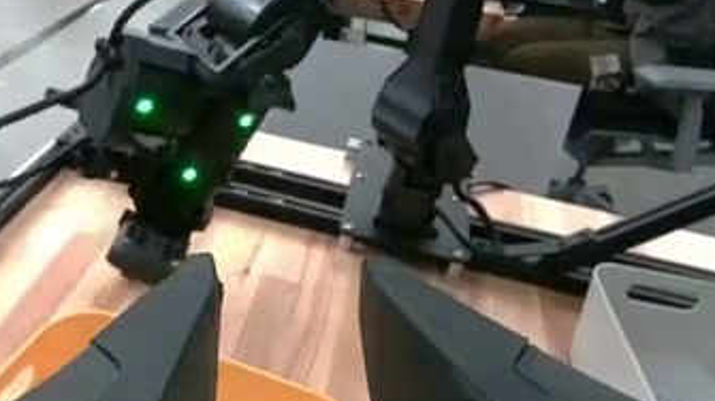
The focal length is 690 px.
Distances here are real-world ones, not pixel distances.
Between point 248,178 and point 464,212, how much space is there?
0.750ft

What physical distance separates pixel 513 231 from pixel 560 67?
1270 mm

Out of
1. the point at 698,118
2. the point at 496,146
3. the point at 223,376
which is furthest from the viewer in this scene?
the point at 698,118

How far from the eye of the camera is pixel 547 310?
67.9 centimetres

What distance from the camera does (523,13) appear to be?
181.2 cm

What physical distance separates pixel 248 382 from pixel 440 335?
361 mm

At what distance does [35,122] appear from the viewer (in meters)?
2.473

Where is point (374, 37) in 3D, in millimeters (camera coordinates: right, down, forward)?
(36, -405, 1730)

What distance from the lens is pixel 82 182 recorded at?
0.685 meters

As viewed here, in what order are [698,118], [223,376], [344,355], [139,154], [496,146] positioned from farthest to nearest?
[698,118]
[496,146]
[344,355]
[139,154]
[223,376]

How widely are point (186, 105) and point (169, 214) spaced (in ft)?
0.318

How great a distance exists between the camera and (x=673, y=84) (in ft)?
6.149

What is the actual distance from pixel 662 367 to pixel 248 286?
13.84 inches

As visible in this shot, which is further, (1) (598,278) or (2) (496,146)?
(2) (496,146)

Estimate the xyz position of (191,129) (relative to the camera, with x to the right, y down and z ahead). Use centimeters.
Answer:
(-11.3, -4.8, 45.6)

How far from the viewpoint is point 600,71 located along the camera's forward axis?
1.942 metres

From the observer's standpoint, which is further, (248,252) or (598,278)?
(248,252)

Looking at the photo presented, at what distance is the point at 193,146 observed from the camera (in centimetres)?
48.1

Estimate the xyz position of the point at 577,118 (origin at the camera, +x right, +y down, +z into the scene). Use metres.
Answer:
(0.605, -0.234, 2.073)

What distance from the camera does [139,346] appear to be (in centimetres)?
7.1

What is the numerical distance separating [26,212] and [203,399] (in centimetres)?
61.4

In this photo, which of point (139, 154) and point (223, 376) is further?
point (139, 154)

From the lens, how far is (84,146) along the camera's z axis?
717mm
